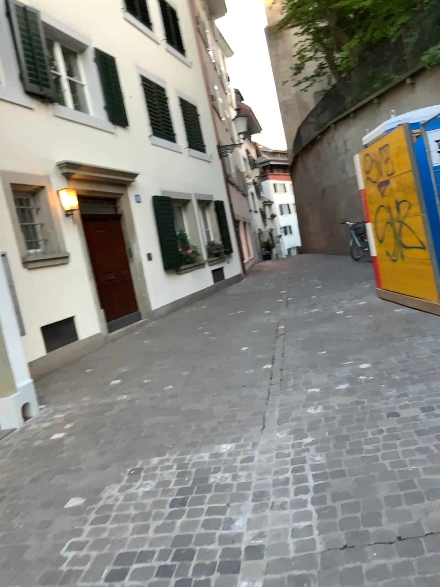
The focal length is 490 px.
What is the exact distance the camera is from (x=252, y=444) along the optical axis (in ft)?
10.4

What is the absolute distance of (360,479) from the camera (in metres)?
2.48

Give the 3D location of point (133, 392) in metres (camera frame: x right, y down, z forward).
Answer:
(-0.84, 1.03, 4.82)

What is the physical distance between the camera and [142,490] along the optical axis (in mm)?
2838

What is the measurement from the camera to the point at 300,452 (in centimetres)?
293

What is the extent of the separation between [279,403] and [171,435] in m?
0.87

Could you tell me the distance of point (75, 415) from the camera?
14.4ft

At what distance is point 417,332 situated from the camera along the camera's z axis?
4.92 meters

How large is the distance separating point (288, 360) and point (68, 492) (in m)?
2.64

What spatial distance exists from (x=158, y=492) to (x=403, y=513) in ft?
4.36

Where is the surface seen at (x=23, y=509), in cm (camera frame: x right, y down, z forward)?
(-115, 130, 288)

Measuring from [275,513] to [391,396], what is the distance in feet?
4.71

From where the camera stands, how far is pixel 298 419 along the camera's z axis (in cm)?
342

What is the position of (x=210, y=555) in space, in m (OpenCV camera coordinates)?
(-0.04, 1.18, 2.16)

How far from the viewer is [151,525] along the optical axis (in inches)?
97.3

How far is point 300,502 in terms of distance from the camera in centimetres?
241
